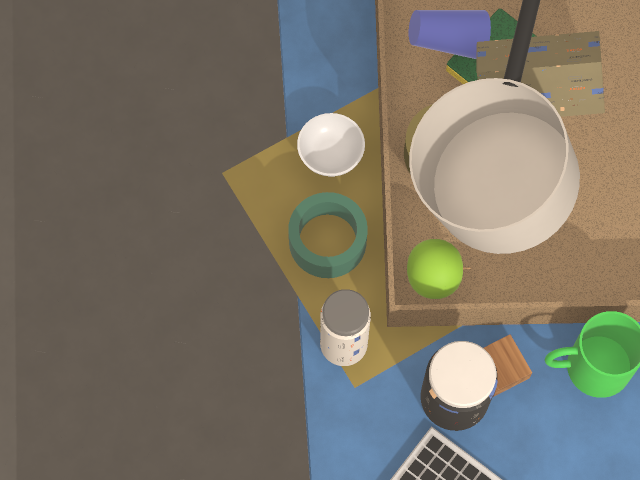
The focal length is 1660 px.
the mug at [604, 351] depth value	216cm
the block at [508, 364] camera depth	212cm
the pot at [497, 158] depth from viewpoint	216cm
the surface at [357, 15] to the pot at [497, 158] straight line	32cm
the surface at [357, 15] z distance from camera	232cm
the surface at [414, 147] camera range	209cm
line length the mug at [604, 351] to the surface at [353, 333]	36cm
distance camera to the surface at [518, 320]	216cm
